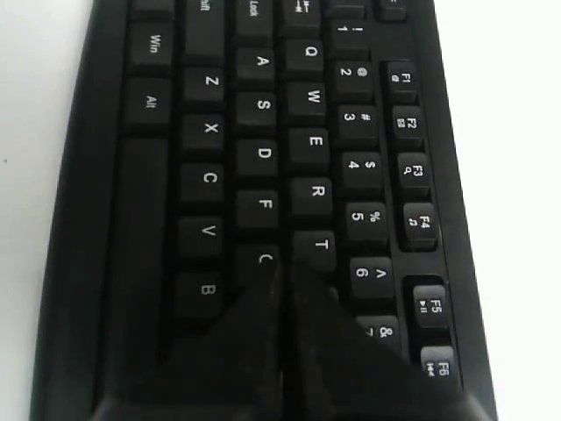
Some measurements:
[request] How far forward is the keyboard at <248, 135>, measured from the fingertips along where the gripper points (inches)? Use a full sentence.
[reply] Measured along the approach axis, the fingertips are short of the keyboard at <248, 135> by 2.1 inches.
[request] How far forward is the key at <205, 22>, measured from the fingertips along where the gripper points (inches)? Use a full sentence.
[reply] Measured along the approach axis, the fingertips are short of the key at <205, 22> by 3.1 inches.
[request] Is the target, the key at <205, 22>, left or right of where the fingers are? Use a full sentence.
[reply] With respect to the fingers, the key at <205, 22> is located on the left.
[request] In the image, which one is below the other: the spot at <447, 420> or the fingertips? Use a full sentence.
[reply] In the image, the spot at <447, 420> is below the fingertips.
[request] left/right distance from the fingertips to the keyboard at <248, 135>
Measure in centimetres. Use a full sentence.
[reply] Seen from the wrist camera, the keyboard at <248, 135> is offset from the fingertips by 1.2 centimetres to the left.
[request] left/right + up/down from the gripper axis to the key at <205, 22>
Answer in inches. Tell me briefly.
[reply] You'd move 1.2 inches to the left and 3.0 inches up.
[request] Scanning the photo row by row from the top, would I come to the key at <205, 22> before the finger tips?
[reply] Yes.
